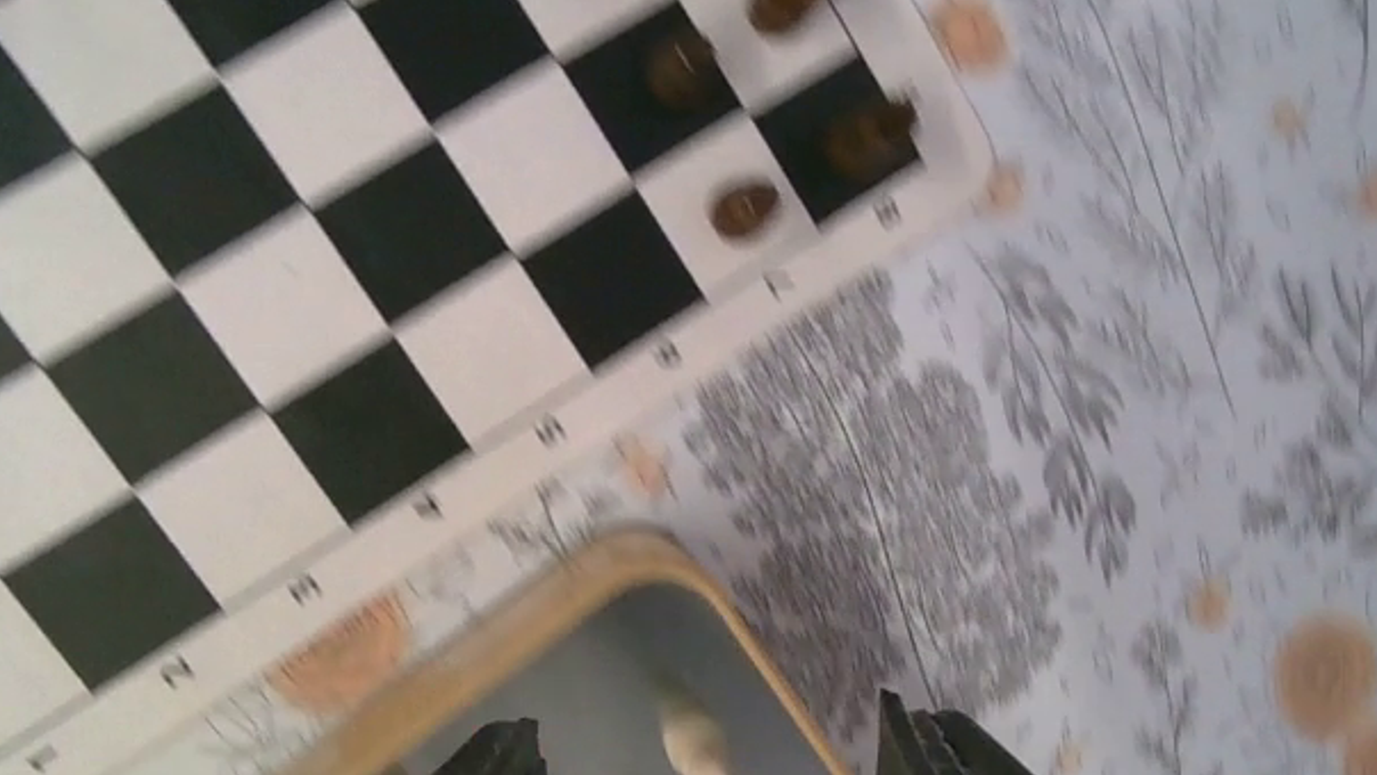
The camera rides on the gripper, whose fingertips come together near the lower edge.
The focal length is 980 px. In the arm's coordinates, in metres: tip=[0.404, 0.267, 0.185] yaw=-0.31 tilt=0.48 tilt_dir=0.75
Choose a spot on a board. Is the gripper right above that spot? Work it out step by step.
Board: at (235, 256)
Going straight down, the gripper lands at: (583, 535)
Offset right in the image ≈ -0.085 m
Offset up in the image ≈ 0.074 m
Image right, in the arm's axes = (cos(yaw), sin(yaw)) = (cos(-0.31), sin(-0.31)) = (0.952, -0.305)
Image up, in the arm's axes = (-sin(yaw), cos(yaw)) = (0.305, 0.952)
Move = offset right × image right + offset up × image up = -0.085 × (0.952, -0.305) + 0.074 × (0.305, 0.952) = (-0.058, 0.096) m
New position = tip + move = (0.404, 0.267) + (-0.058, 0.096) = (0.346, 0.363) m
Distance to move = √((-0.058)² + 0.096²) = 0.112 m
Lined up (within 0.02 m)? 0.112 ≥ 0.02, so no
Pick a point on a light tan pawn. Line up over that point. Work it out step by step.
Light tan pawn: at (691, 732)
Going straight down, the gripper lands at: (583, 535)
Offset right in the image ≈ 0.028 m
Offset up in the image ≈ -0.054 m
Image right, in the arm's axes = (cos(yaw), sin(yaw)) = (cos(-0.31), sin(-0.31)) = (0.952, -0.305)
Image up, in the arm's axes = (-sin(yaw), cos(yaw)) = (0.305, 0.952)
Move = offset right × image right + offset up × image up = 0.028 × (0.952, -0.305) + (-0.054) × (0.305, 0.952) = (0.010, -0.060) m
New position = tip + move = (0.404, 0.267) + (0.010, -0.060) = (0.414, 0.207) m
Distance to move = √(0.010² + (-0.060)²) = 0.061 m
Lined up before the move (within 0.02 m)? 0.061 ≥ 0.02, so no
